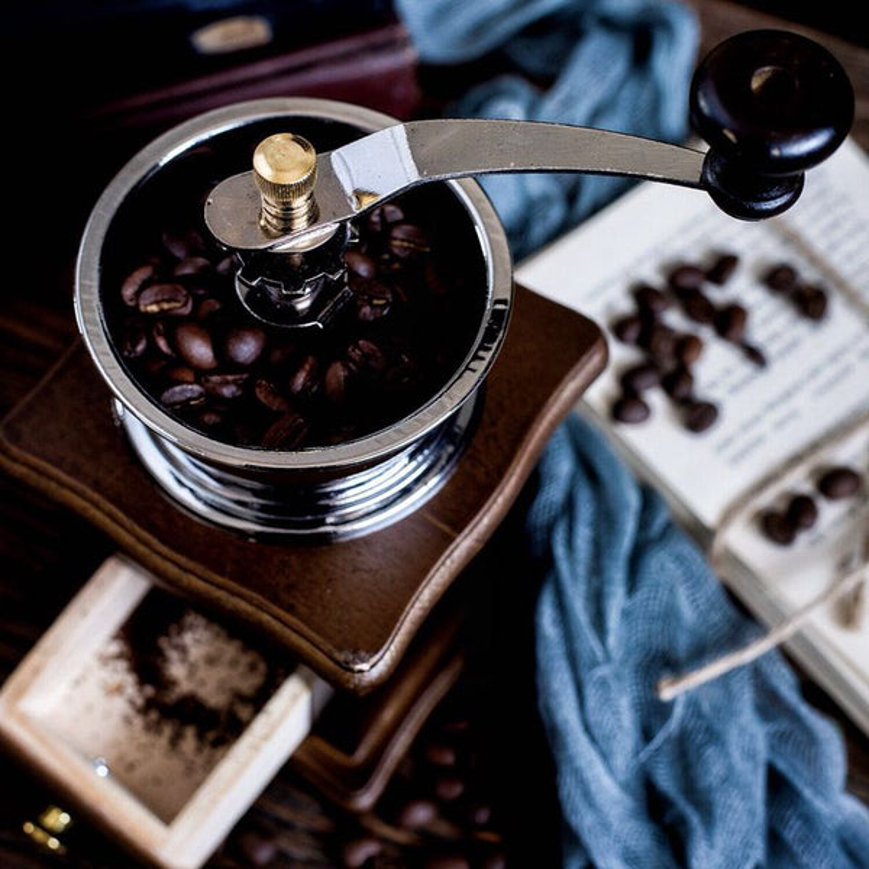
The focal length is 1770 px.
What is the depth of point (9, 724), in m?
0.425
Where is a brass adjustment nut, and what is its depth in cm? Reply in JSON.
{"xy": [286, 181], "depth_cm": 35.5}
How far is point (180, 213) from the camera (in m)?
0.418
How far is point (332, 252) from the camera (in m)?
0.381
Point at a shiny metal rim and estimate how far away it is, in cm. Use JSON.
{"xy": [310, 455], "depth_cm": 36.5}
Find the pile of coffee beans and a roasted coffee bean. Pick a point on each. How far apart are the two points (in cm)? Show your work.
Pile of coffee beans: pixel (294, 365), depth ≈ 39.1 cm
Roasted coffee bean: pixel (165, 300), depth ≈ 39.8 cm
Offset in the image plane ≈ 3.3 cm
Depth offset = 39.8 - 39.1 = 0.7 cm
Total distance = √(offset in the image plane² + depth offset²) = √(3.3² + 0.7²) = 3.4 cm
